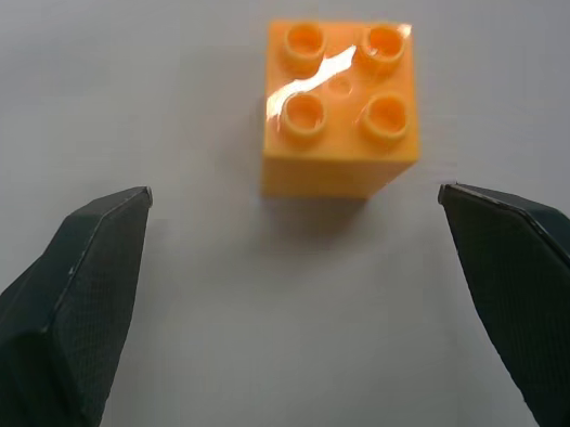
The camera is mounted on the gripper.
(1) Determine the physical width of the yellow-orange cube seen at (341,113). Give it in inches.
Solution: 1.2 inches
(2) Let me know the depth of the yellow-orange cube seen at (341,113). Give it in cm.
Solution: 9.0 centimeters
